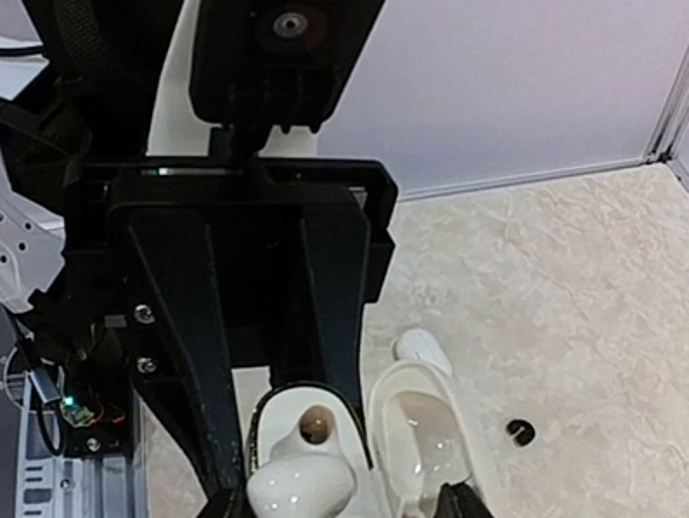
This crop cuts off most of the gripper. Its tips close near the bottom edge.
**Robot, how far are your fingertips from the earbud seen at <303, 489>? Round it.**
approx. 1 centimeter

